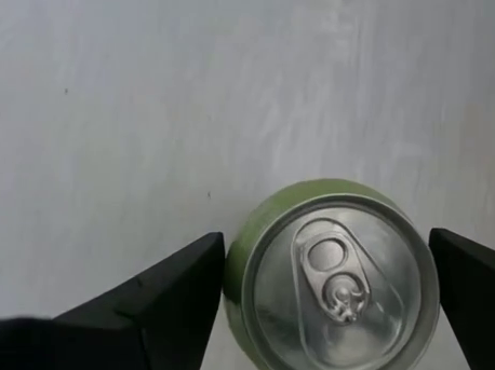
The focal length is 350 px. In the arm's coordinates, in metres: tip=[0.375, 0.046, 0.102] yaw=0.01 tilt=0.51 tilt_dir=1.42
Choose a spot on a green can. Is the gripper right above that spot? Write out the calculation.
Green can: pixel (331, 285)
Going straight down, the gripper lands at: (324, 253)
Gap right in the picture ≈ -0.001 m
Gap up in the picture ≈ -0.008 m
Picture right, in the arm's axes = (cos(yaw), sin(yaw)) = (cos(0.01), sin(0.01)) = (1.000, 0.010)
Picture up, in the arm's axes = (-sin(yaw), cos(yaw)) = (-0.010, 1.000)
Move = gap right * picture right + gap up * picture up = -0.001 * (1.000, 0.010) + (-0.008) * (-0.010, 1.000) = (-0.001, -0.008) m
Target = tip + move = (0.375, 0.046) + (-0.001, -0.008) = (0.374, 0.038) m
Distance to move = sqrt((-0.001)^2 + (-0.008)^2) = 0.008 m
Lined up (within 0.02 m)? 0.008 < 0.02, so yes
